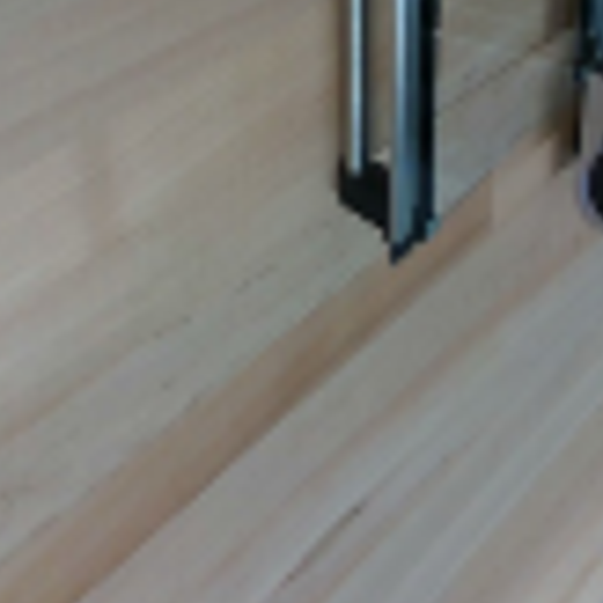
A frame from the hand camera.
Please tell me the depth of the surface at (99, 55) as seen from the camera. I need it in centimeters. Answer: ~33.0 cm
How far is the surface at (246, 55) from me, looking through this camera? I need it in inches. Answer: ~14.8 in
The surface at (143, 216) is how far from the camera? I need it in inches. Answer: ~14.2 in
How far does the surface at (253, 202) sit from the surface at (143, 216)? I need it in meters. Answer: ~0.057 m
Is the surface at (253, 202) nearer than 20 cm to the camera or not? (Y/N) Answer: N
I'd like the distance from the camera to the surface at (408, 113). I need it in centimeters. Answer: ~39.3 cm
